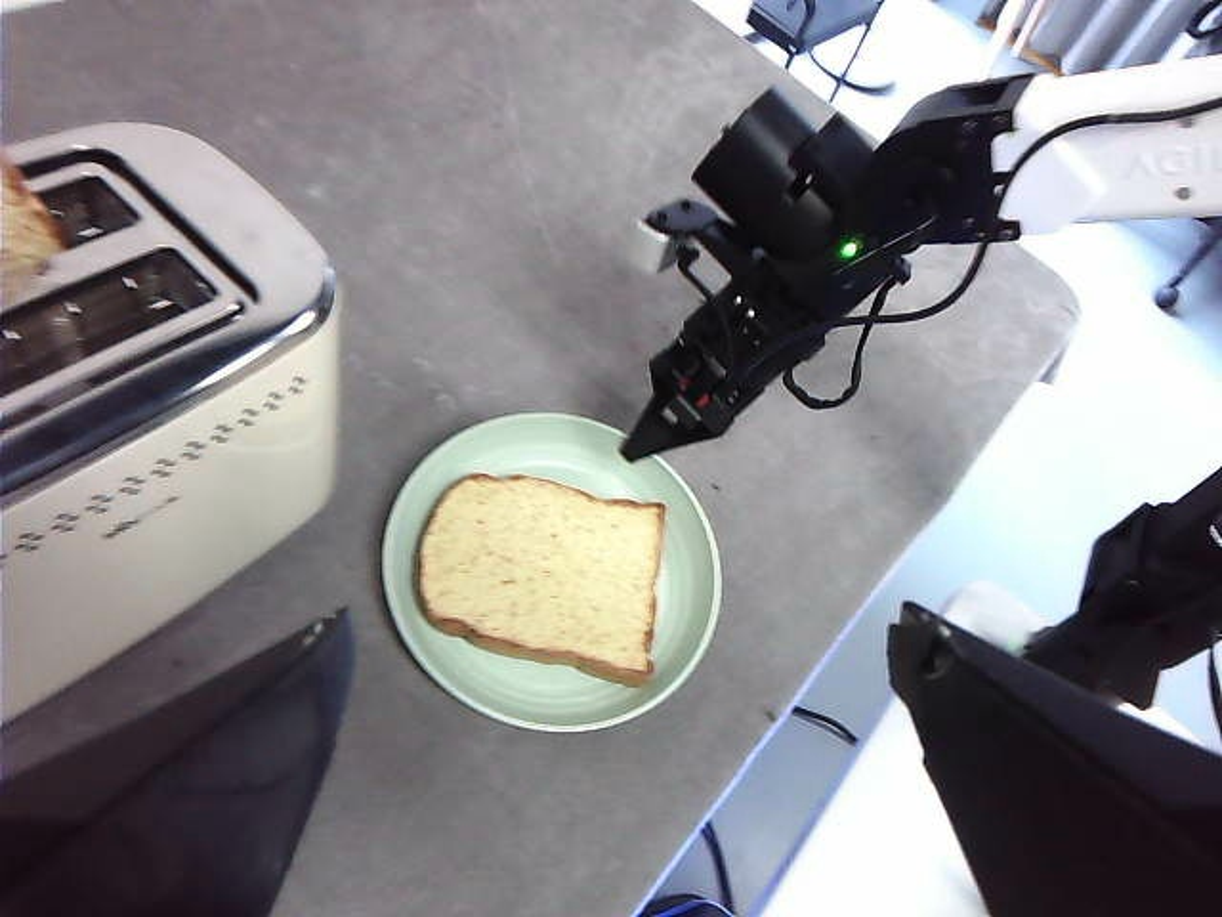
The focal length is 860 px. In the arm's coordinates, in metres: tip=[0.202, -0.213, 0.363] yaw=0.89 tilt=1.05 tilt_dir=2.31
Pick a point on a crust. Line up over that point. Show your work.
Crust: pixel (541, 654)
Going straight down, the gripper lands: below the image
Offset right in the image ≈ 0.034 m
Offset up in the image ≈ 0.156 m
Image right, in the arm's axes = (cos(yaw), sin(yaw)) = (cos(0.89), sin(0.89)) = (0.629, 0.777)
Image up, in the arm's axes = (-sin(yaw), cos(yaw)) = (-0.777, 0.629)
Move = offset right × image right + offset up × image up = 0.034 × (0.629, 0.777) + 0.156 × (-0.777, 0.629) = (-0.100, 0.125) m
Goal = tip + move = (0.202, -0.213) + (-0.100, 0.125) = (0.102, -0.088) m
Distance to move = √((-0.100)² + 0.125²) = 0.160 m
Lined up before the move (within 0.02 m)? 0.160 ≥ 0.02, so no
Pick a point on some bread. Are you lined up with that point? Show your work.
Bread: pixel (537, 568)
Going straight down, the gripper lands: below the image
Offset right in the image ≈ 0.030 m
Offset up in the image ≈ 0.216 m
Image right, in the arm's axes = (cos(yaw), sin(yaw)) = (cos(0.89), sin(0.89)) = (0.629, 0.777)
Image up, in the arm's axes = (-sin(yaw), cos(yaw)) = (-0.777, 0.629)
Move = offset right × image right + offset up × image up = 0.030 × (0.629, 0.777) + 0.216 × (-0.777, 0.629) = (-0.149, 0.159) m
Goal = tip + move = (0.202, -0.213) + (-0.149, 0.159) = (0.053, -0.054) m
Distance to move = √((-0.149)² + 0.159²) = 0.218 m
Lined up (within 0.02 m)? 0.218 ≥ 0.02, so no
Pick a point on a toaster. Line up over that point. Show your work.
Toaster: pixel (172, 344)
Going straight down, the gripper lands: below the image
Offset right in the image ≈ -0.143 m
Offset up in the image ≈ 0.188 m
Image right, in the arm's axes = (cos(yaw), sin(yaw)) = (cos(0.89), sin(0.89)) = (0.629, 0.777)
Image up, in the arm's axes = (-sin(yaw), cos(yaw)) = (-0.777, 0.629)
Move = offset right × image right + offset up × image up = -0.143 × (0.629, 0.777) + 0.188 × (-0.777, 0.629) = (-0.236, 0.007) m
Goal = tip + move = (0.202, -0.213) + (-0.236, 0.007) = (-0.034, -0.206) m
Distance to move = √((-0.236)² + 0.007²) = 0.236 m
Lined up before the move (within 0.02 m)? 0.236 ≥ 0.02, so no
